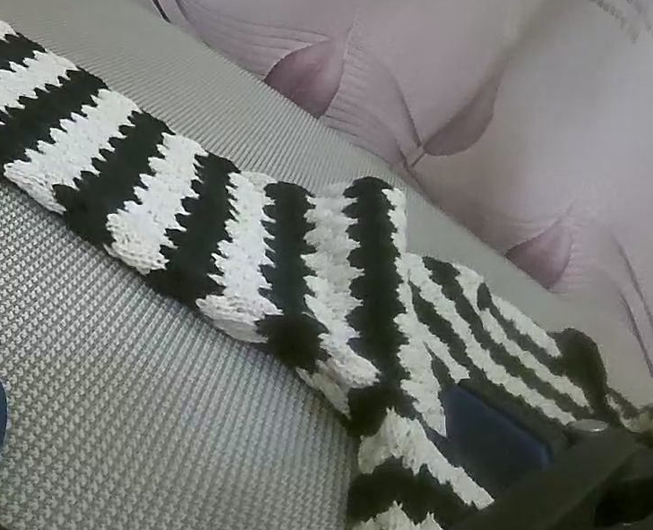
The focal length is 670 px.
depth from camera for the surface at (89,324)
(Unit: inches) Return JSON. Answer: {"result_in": 7.9}
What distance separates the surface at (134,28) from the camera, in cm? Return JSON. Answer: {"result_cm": 46.9}
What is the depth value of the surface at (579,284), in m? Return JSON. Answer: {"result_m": 0.584}
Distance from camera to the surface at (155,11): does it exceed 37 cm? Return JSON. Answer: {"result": true}
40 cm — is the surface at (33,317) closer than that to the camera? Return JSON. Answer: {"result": true}
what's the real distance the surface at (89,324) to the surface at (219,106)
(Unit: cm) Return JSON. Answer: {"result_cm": 27.0}
